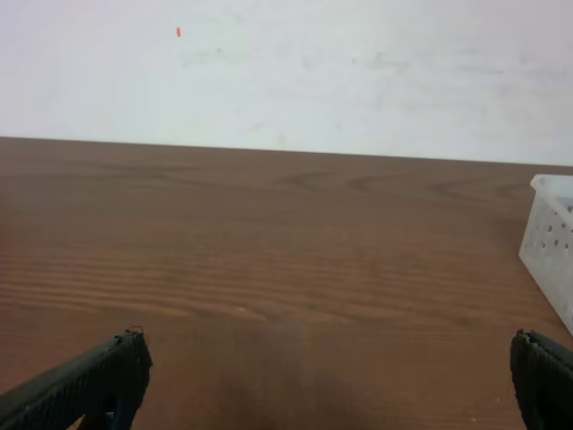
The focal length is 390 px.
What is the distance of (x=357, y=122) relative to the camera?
22.28 inches

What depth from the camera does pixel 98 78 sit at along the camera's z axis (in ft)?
1.847

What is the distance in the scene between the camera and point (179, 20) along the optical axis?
51.1 cm

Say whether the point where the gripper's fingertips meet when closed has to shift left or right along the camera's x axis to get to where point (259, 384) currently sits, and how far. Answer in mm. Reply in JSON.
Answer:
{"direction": "left", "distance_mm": 27}

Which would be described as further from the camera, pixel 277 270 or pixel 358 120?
pixel 358 120

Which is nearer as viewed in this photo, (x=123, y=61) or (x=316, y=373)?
(x=316, y=373)

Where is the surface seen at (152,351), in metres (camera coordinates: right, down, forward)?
(-0.099, 0.102, 0.300)

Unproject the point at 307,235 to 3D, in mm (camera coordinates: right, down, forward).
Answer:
(24, 23, 423)

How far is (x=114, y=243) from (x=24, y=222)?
0.110 meters

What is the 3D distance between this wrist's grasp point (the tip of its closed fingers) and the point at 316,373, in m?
0.203

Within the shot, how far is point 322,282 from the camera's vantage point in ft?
1.182

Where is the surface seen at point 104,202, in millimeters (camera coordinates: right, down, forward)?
(-212, -15, 479)

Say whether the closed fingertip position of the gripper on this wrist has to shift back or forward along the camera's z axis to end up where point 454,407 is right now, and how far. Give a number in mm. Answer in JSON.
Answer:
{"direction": "forward", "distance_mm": 159}

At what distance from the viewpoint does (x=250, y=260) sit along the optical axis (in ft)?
1.273

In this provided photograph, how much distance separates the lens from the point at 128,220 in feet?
1.468

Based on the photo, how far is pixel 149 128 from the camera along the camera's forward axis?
0.600 metres

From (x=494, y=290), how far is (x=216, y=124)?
1.424ft

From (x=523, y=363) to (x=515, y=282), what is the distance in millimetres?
322

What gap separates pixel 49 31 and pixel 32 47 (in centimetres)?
3.5

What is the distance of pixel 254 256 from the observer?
393 millimetres

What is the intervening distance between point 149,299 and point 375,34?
0.417m

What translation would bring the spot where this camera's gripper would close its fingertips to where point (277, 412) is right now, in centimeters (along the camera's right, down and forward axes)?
(-1.4, 9.6, 16.1)

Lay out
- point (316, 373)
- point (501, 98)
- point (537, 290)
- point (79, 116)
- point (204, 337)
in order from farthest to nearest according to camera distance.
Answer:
point (79, 116), point (501, 98), point (537, 290), point (204, 337), point (316, 373)

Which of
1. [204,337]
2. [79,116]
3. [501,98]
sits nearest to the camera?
[204,337]

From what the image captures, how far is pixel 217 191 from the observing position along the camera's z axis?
1.651ft

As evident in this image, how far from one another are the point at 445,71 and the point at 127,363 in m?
0.548

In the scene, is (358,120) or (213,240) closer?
(213,240)
